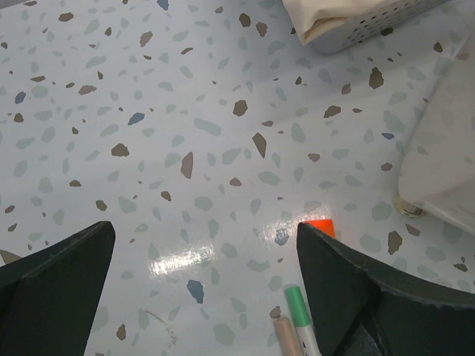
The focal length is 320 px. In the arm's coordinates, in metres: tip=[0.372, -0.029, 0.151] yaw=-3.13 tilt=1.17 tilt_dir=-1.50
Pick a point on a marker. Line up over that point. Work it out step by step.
Marker: pixel (296, 302)
Where the gripper would land: (232, 255)
Gap right in the image ≈ 0.053 m
Gap up in the image ≈ -0.039 m
Image right, in the arm's axes = (cos(yaw), sin(yaw)) = (cos(-3.13), sin(-3.13)) = (-1.000, -0.012)
Image up, in the arm's axes = (-sin(yaw), cos(yaw)) = (0.012, -1.000)
Move = gap right × image right + gap up × image up = 0.053 × (-1.000, -0.012) + (-0.039) × (0.012, -1.000) = (-0.053, 0.038) m
Target = tip + move = (0.372, -0.029) + (-0.053, 0.038) = (0.319, 0.009) m
Distance to move = √((-0.053)² + 0.038²) = 0.065 m
Lined up to begin with (within 0.02 m)? 0.065 ≥ 0.02, so no
